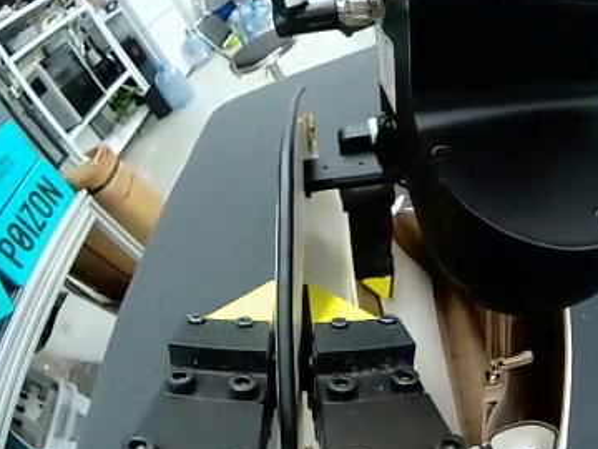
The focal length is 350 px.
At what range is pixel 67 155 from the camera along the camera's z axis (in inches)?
88.65

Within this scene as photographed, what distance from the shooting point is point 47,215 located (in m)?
0.788

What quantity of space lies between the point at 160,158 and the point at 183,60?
6.056ft

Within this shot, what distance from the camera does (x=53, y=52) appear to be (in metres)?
2.288

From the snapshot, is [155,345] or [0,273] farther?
[0,273]

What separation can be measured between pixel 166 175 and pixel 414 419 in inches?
104.13

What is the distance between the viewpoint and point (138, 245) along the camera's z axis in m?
1.033

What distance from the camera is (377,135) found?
13.2 centimetres

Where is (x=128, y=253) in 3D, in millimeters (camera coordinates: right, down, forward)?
(-539, 110, 1031)

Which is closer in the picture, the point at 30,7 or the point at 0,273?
the point at 0,273

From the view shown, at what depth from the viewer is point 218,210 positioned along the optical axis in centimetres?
49.3

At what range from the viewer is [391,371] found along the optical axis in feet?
0.252

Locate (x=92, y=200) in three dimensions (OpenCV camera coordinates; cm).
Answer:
(-60.0, -4.8, 89.8)

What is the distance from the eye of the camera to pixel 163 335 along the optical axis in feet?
1.262

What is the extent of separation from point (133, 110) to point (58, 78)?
111.5 cm

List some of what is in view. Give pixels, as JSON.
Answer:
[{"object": "black housing", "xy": [507, 147]}]

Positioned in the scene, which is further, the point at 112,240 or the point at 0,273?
the point at 112,240

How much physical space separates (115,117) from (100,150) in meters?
3.002
